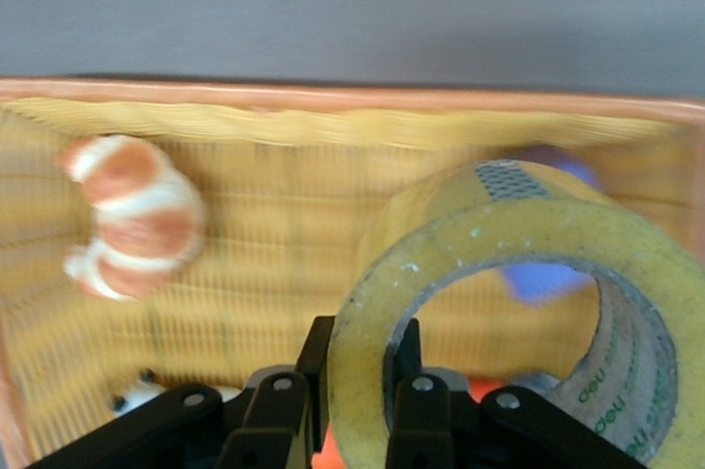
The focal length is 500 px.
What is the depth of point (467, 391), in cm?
12.8
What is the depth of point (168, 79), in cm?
30.3
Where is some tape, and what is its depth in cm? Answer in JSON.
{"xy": [654, 384], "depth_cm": 13.9}
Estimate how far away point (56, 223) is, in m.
0.302
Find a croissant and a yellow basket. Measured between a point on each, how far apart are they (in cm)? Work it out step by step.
Croissant: at (150, 213), depth ≈ 27.1 cm
Yellow basket: at (293, 165), depth ≈ 31.4 cm
Gap in the image plane ≈ 7.5 cm
Depth gap = 31.4 − 27.1 = 4.3 cm
Straight-line distance = √(gap in the image plane² + depth gap²) = √(7.5² + 4.3²) = 8.6 cm
